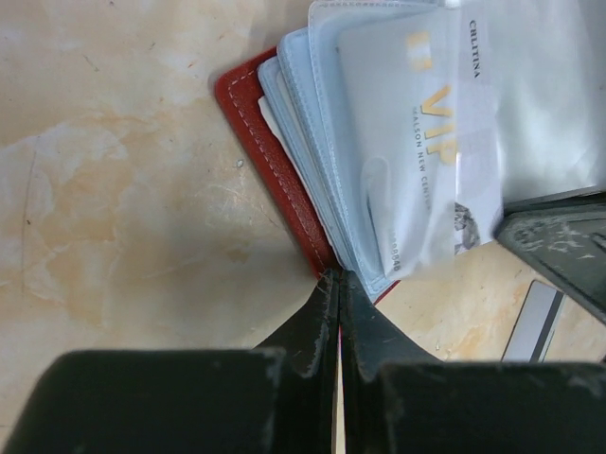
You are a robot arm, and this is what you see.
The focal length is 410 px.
[INFO] distance from camera to the surface at (457, 133): 0.145 metres.
[INFO] the surface at (328, 42) depth from viewpoint: 0.120 metres.
[INFO] camera range to the surface at (242, 228): 0.133 metres.
[INFO] farther one between the surface at (336, 196) and the surface at (543, 297): The surface at (543, 297).
[INFO] sensor-to-surface at (577, 110) distance: 0.145 metres.
[INFO] the surface at (206, 297) depth (from camera): 0.132 metres.
